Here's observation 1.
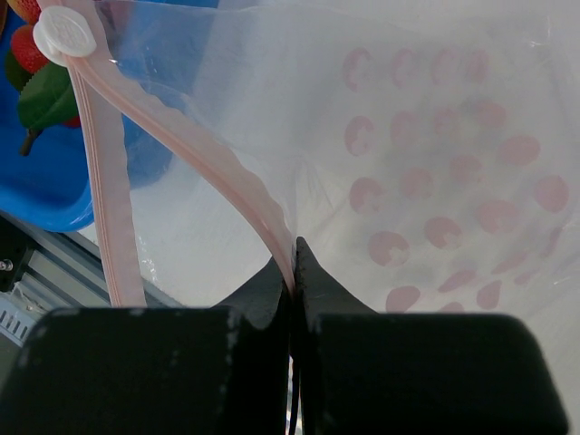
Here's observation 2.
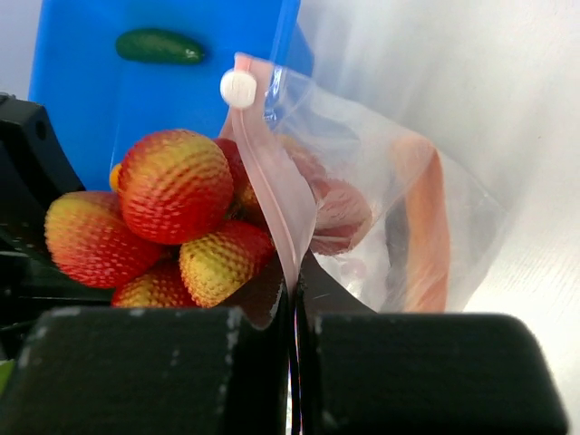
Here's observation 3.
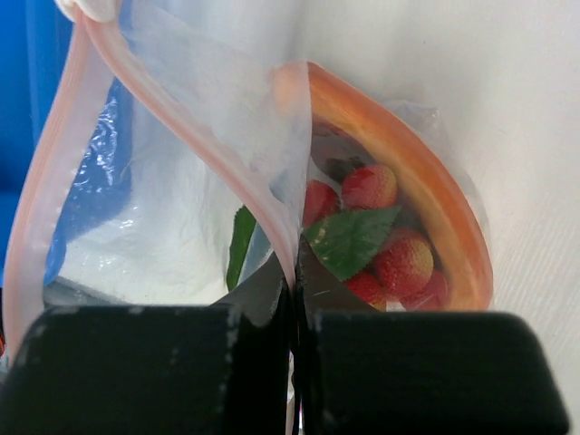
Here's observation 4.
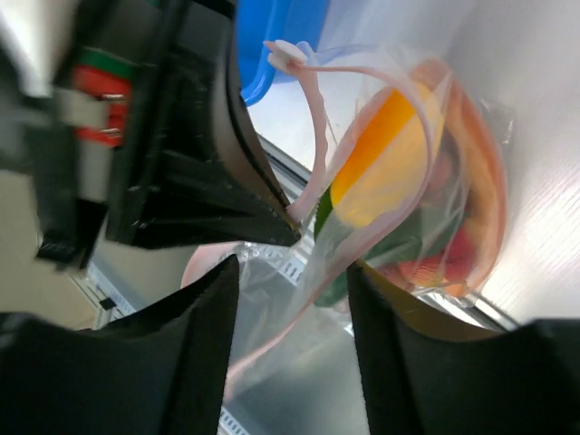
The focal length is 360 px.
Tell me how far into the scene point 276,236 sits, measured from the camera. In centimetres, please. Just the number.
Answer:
17.5
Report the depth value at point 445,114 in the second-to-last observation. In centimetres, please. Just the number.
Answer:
29.9
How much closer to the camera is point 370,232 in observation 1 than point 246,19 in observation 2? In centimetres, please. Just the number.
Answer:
14.8
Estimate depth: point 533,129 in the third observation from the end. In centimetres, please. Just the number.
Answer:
34.6
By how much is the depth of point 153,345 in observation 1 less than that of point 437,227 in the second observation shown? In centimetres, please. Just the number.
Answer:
34.0
